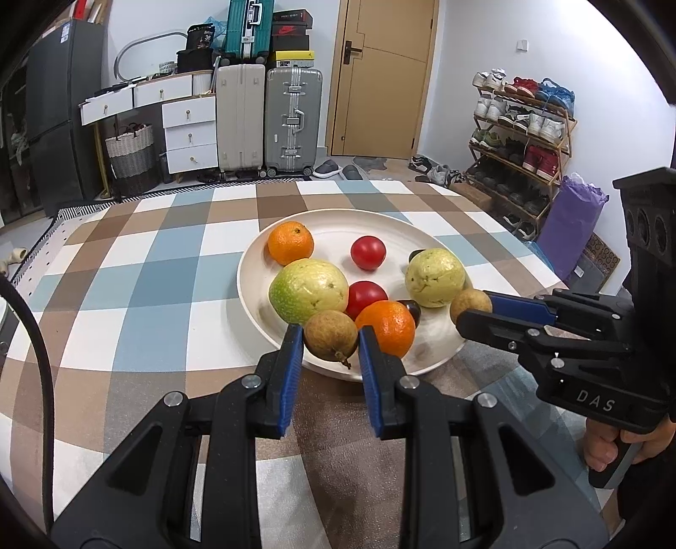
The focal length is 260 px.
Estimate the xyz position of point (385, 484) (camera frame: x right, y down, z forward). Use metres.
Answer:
(0.030, 0.120, 0.101)

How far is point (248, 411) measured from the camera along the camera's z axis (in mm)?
67

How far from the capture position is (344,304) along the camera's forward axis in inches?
6.40

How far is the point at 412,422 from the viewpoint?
62mm

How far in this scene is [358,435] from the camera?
0.126 meters

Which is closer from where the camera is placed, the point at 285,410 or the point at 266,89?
the point at 285,410

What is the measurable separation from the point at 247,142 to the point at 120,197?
42.04 inches

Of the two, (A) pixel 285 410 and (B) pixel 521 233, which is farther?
(B) pixel 521 233

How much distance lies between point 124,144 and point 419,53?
110.92 inches

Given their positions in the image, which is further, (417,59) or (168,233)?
(417,59)

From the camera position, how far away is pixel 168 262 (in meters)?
0.226

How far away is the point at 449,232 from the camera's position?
33.1 centimetres

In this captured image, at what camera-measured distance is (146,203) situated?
32.1 centimetres

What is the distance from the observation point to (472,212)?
1.330 ft

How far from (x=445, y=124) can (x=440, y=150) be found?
303mm

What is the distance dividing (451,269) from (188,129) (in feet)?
5.938

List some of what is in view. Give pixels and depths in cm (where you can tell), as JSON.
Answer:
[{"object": "purple bag", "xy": [571, 228]}, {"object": "brown round fruit", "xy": [331, 336], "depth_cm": 11.0}, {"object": "checked tablecloth", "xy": [148, 270], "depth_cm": 21.2}, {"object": "shoe rack", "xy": [516, 133]}, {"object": "cream plate", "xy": [427, 359], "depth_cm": 16.3}]

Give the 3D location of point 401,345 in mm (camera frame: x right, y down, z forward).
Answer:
(40, 47, 141)
